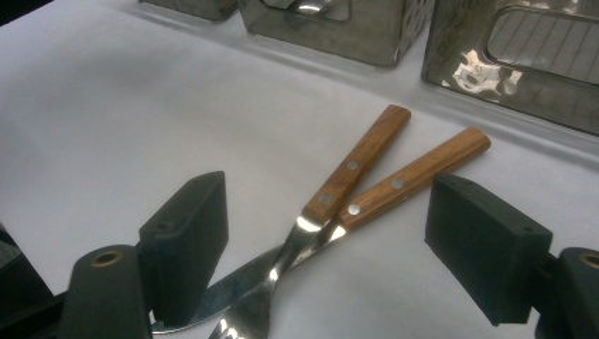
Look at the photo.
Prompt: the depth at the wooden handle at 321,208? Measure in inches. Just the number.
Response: 5.9

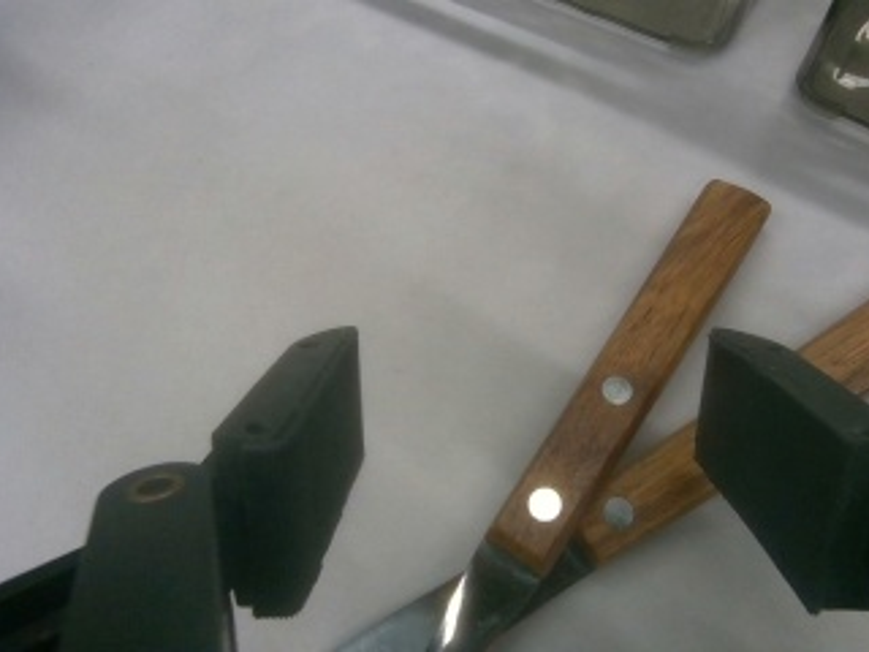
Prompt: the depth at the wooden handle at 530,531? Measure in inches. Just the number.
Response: 4.2

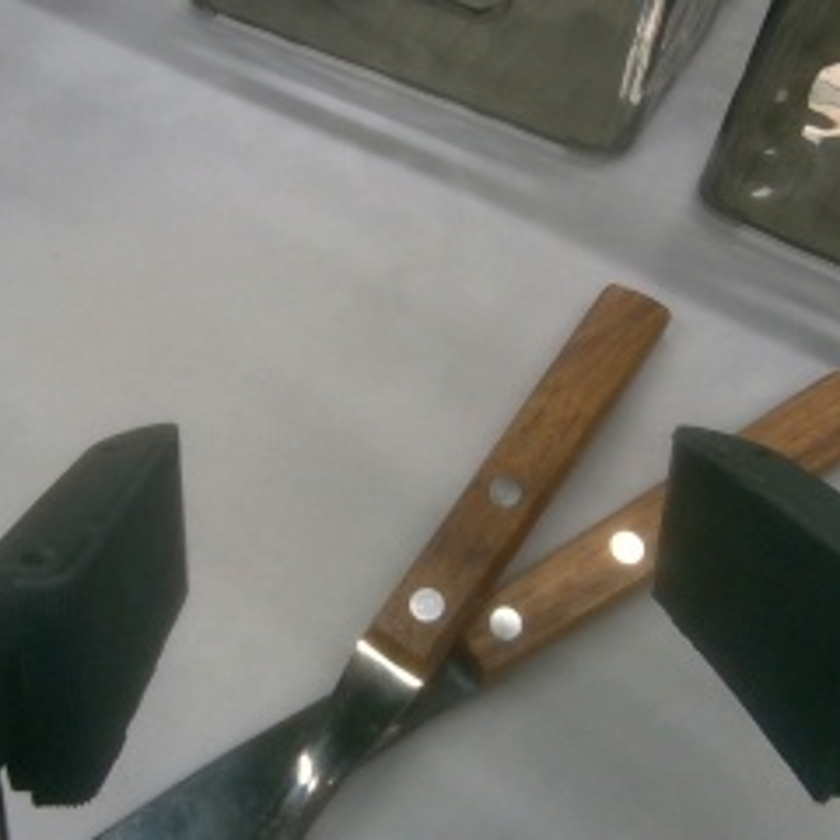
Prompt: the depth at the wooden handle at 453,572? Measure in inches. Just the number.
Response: 5.3

